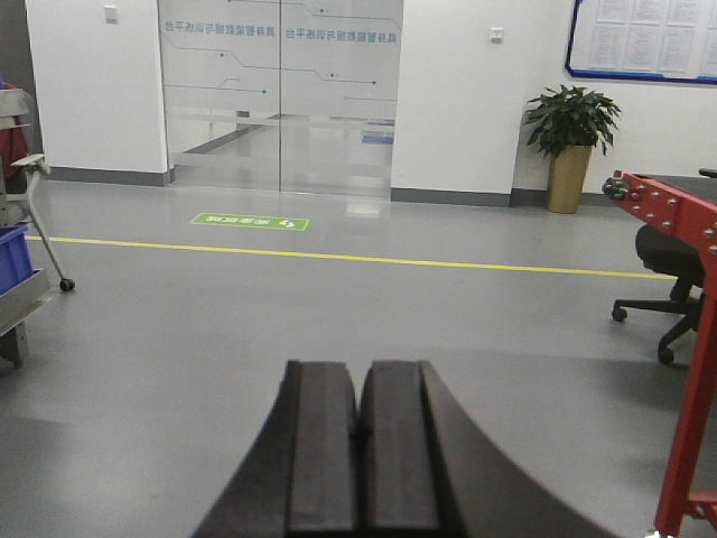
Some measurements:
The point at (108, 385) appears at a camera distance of 1.78 meters.
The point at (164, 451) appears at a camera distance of 1.49 meters.
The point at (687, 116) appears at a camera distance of 4.27 meters.
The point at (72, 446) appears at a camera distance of 1.50 meters.
